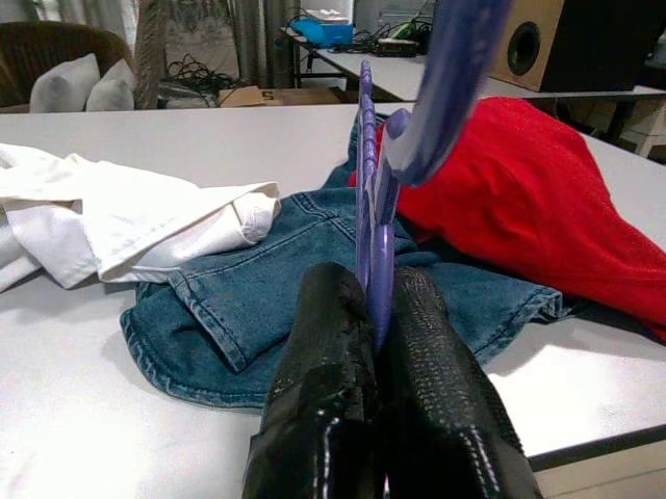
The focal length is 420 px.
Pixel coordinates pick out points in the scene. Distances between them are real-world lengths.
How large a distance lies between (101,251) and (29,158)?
0.098 metres

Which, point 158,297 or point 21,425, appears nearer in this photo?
point 21,425

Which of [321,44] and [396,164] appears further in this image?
[321,44]

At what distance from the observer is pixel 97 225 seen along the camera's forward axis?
285mm

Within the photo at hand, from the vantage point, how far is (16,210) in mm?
283

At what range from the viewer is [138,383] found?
0.765ft

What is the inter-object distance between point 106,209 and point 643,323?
1.231 ft

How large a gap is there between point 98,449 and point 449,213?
25.6cm

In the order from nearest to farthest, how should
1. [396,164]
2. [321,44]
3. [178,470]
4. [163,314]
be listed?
[396,164] < [178,470] < [163,314] < [321,44]

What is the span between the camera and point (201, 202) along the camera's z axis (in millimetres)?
301

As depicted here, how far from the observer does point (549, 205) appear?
28.6 cm

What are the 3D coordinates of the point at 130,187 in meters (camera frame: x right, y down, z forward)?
(-0.151, -0.044, 0.311)

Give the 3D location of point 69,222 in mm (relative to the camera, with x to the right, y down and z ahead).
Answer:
(-182, -17, 286)

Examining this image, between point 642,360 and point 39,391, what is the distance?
0.357m

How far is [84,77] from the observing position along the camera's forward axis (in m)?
1.322

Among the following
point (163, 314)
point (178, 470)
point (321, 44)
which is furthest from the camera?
point (321, 44)

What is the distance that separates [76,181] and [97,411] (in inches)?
6.69

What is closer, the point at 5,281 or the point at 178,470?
the point at 178,470

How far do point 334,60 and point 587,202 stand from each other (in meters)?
1.112

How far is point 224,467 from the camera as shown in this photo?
0.194 m

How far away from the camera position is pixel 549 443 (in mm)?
214

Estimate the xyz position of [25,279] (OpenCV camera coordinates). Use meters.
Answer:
(-0.227, 0.024, 0.308)

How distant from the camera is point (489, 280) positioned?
282mm
